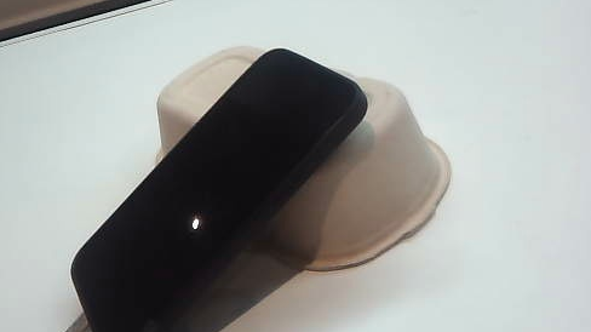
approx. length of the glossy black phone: 0.161 m
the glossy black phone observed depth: 0.254 m
